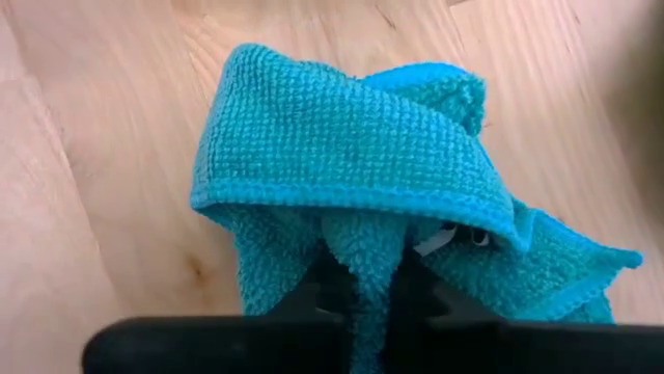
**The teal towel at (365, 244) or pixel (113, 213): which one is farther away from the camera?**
pixel (113, 213)

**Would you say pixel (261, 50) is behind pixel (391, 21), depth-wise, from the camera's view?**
no

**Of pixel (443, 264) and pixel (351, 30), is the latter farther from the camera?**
yes

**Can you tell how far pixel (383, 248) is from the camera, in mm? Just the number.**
79

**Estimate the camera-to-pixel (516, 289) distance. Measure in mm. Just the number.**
88

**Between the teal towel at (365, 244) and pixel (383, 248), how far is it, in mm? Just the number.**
4

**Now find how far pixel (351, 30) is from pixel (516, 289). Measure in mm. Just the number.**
96

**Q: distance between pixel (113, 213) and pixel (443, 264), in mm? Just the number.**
102

